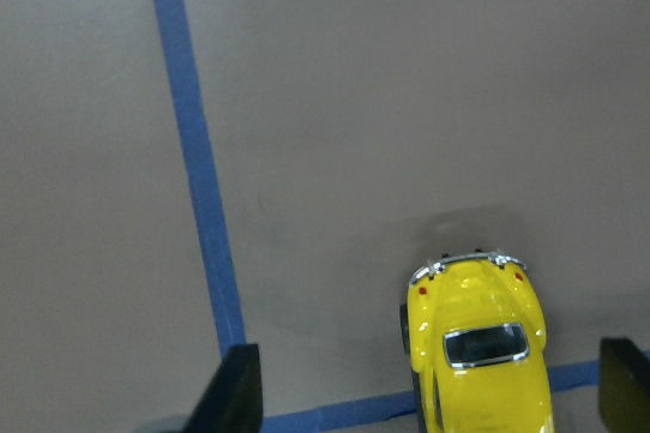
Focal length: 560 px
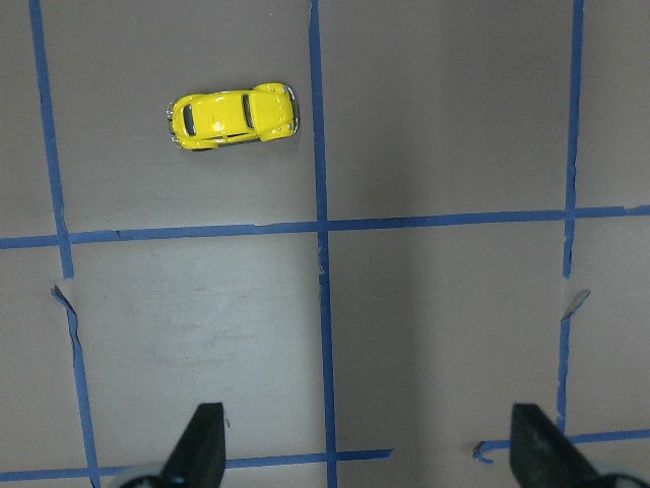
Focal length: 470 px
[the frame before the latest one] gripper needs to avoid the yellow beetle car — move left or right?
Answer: left
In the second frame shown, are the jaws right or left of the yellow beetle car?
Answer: right
